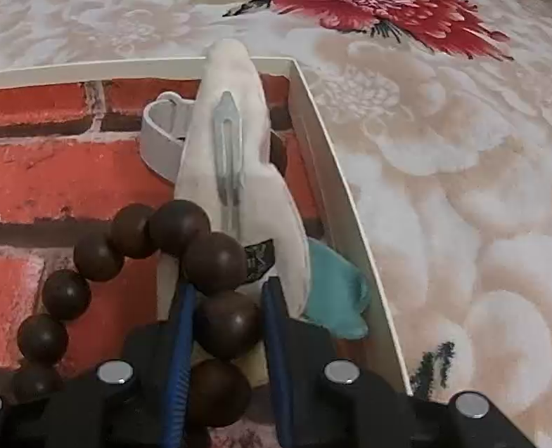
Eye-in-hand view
Relative to the camera, the surface at (27, 183) sits at a depth of 19.6cm.
Between the surface at (283, 420) and the surface at (197, 309), the one closer to the camera is the surface at (283, 420).
Along the camera's viewing axis, the surface at (81, 133) is 22.5cm out.
From the lens, the surface at (27, 147) is about 21.5cm away.
In this image, the depth of the surface at (471, 396) is roughly 7.2cm.
The surface at (187, 273) and the surface at (81, 133) are 15.1cm apart.
The z-distance from the camera to the surface at (187, 273) is 12.0cm.
Going straight from the surface at (27, 183) to the surface at (283, 420) covers 18.6cm.
